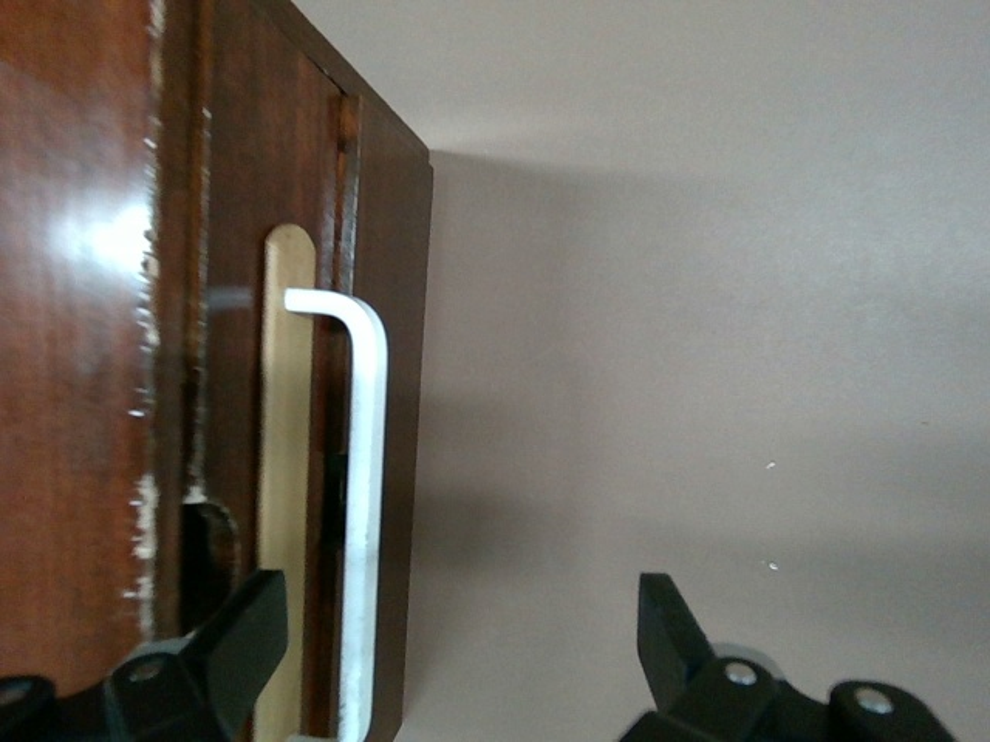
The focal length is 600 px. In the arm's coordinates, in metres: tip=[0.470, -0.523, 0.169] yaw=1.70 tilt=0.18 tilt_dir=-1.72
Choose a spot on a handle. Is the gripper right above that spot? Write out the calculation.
Handle: pixel (368, 347)
Where the gripper would land: (536, 475)
Error right in the image ≈ -0.035 m
Error up in the image ≈ 0.072 m
Image right, in the arm's axes = (cos(yaw), sin(yaw)) = (cos(1.70), sin(1.70)) = (-0.129, 0.992)
Image up, in the arm's axes = (-sin(yaw), cos(yaw)) = (-0.992, -0.129)
Move = error right × image right + error up × image up = -0.035 × (-0.129, 0.992) + 0.072 × (-0.992, -0.129) = (-0.067, -0.044) m
New position = tip + move = (0.470, -0.523) + (-0.067, -0.044) = (0.403, -0.567) m
Distance to move = √((-0.067)² + (-0.044)²) = 0.080 m
Lined up (within 0.02 m)? 0.080 ≥ 0.02, so no
